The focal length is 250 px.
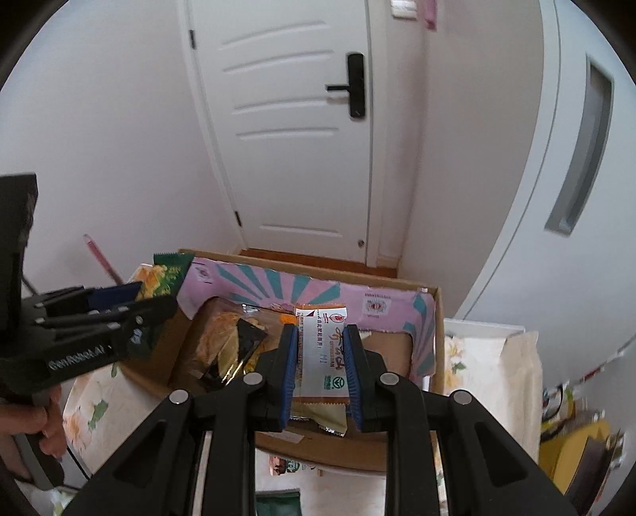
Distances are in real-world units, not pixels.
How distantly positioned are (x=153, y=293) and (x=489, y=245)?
327 millimetres

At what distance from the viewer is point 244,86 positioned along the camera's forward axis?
772mm

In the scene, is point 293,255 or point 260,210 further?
point 293,255

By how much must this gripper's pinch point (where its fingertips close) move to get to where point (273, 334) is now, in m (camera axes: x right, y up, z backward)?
(-0.057, -0.044, -0.167)

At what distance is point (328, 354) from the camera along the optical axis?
4.48 inches

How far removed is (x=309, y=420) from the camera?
0.221 m

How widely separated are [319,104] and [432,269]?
29.46 inches

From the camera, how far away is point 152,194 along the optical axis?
794mm

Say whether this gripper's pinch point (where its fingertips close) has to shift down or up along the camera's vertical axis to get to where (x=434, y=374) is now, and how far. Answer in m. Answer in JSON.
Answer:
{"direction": "down", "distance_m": 0.046}

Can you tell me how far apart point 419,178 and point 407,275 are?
381 millimetres

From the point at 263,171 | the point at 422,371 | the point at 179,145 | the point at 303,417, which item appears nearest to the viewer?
the point at 422,371

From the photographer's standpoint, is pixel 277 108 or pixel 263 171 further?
pixel 263 171

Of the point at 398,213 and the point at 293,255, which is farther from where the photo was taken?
the point at 293,255

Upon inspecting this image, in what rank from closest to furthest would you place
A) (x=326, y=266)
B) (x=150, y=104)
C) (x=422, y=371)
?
(x=422, y=371) < (x=150, y=104) < (x=326, y=266)

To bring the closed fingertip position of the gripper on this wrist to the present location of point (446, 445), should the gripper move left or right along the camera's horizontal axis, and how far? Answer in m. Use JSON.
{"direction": "right", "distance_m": 0.036}

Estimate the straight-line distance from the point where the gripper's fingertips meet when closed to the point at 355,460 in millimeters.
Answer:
98

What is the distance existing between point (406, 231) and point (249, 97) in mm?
965

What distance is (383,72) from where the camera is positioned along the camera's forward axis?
0.627 m

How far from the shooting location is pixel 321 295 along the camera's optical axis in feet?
0.842

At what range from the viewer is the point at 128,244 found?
72.6 centimetres

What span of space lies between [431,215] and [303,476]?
1.983 feet

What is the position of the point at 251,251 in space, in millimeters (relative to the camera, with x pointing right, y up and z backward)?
(-427, 125, -1528)

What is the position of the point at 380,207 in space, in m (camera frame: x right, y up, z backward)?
(0.286, 0.293, -1.075)

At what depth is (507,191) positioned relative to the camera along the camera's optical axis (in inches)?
6.81

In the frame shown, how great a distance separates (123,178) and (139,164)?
0.300ft

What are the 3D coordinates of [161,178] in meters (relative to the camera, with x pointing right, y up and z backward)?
(-0.659, 0.392, -0.820)

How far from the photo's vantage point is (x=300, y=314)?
0.415 feet
